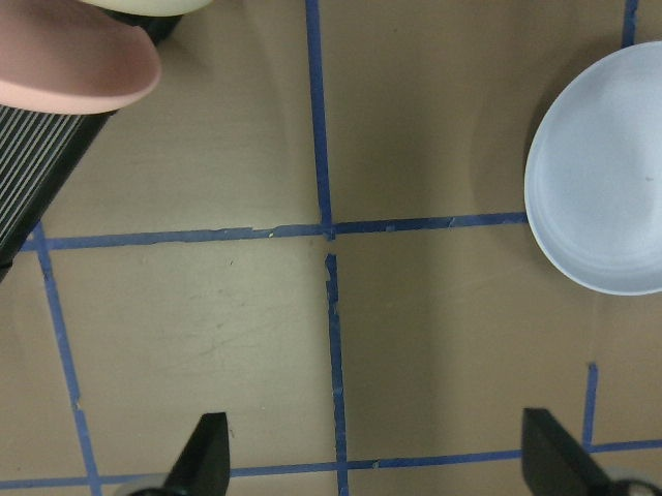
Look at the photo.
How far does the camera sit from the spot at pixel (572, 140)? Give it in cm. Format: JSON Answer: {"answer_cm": 39.3}
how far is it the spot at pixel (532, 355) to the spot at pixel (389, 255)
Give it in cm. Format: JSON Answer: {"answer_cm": 16.7}
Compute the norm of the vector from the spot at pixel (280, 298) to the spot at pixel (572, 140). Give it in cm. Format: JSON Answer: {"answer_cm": 27.7}
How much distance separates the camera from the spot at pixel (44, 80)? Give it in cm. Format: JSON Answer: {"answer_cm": 23.0}
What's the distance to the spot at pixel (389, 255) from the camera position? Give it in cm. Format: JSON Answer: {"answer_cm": 41.4}
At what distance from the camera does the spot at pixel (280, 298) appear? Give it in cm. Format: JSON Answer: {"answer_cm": 42.0}
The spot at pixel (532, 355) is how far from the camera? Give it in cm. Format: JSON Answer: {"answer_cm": 44.3}
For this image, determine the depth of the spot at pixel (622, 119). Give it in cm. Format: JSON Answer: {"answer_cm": 39.0}
